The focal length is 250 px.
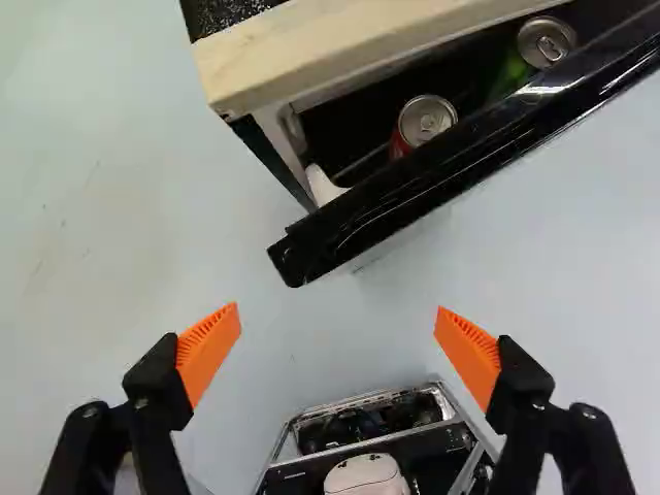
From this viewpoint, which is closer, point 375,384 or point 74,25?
point 375,384

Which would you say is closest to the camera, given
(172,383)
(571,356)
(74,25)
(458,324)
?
(172,383)

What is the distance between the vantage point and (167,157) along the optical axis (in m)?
1.019

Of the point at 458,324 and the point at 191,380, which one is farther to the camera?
the point at 458,324

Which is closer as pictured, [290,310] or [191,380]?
[191,380]

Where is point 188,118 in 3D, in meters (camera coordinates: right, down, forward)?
(-0.637, -0.587, 1.024)

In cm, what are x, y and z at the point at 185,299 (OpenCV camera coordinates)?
(-60.8, 16.3, 96.4)

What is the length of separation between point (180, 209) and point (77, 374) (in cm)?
79.7

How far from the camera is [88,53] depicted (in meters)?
1.096

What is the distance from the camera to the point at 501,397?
0.111 metres

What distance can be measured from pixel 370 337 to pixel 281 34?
0.875 m

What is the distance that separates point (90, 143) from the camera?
1058 mm

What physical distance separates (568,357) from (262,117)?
120.6 cm

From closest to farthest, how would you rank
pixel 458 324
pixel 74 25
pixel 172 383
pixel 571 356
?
pixel 172 383 → pixel 458 324 → pixel 571 356 → pixel 74 25

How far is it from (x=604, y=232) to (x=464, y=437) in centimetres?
91.9

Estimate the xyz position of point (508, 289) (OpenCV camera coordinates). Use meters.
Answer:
(0.618, 0.114, 0.899)

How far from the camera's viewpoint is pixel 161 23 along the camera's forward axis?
1.069 metres

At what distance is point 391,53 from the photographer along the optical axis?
0.179 m

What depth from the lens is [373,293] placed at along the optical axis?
3.006 feet

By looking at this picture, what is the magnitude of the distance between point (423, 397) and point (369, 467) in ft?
1.153

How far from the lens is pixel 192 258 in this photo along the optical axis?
0.976 m

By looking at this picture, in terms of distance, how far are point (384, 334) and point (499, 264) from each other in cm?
49.9

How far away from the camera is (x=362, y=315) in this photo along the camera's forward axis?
913 mm
